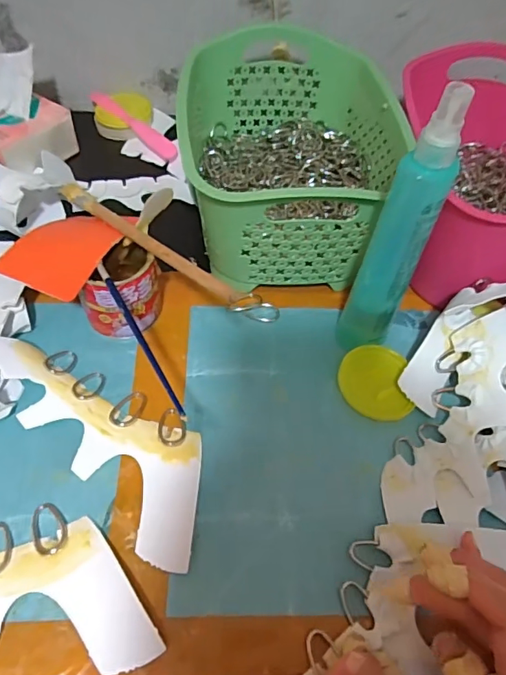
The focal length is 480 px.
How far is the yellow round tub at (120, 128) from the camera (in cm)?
58.5
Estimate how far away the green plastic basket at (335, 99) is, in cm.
47.0
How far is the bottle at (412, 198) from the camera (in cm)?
33.5
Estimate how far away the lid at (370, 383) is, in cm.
39.1
